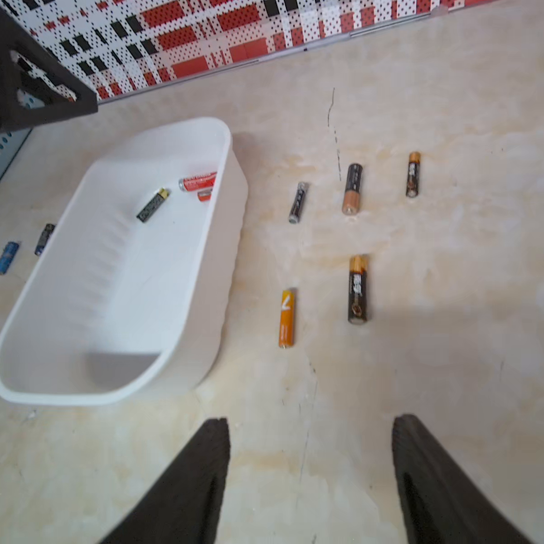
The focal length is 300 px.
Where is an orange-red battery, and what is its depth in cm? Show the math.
Location: (287, 310)
Edge pixels: (286, 348), (287, 290)
Apparent size = sqrt((287 - 286)^2 + (348 - 290)^2) = 58 px
Physical size: about 4.4 cm
Distance = focal length * physical size / apparent size = 300 * 4.4 / 58 = 22.8 cm
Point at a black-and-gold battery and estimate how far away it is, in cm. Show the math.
Location: (359, 261)
Edge pixels: (357, 255), (357, 324)
Apparent size = 324 - 255 = 69 px
Physical size: about 5.3 cm
Distance = focal length * physical size / apparent size = 300 * 5.3 / 69 = 23.0 cm
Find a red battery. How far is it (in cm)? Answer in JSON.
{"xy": [199, 182], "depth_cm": 34.1}
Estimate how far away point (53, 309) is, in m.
0.268
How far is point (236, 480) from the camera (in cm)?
20.3
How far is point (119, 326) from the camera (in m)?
0.289
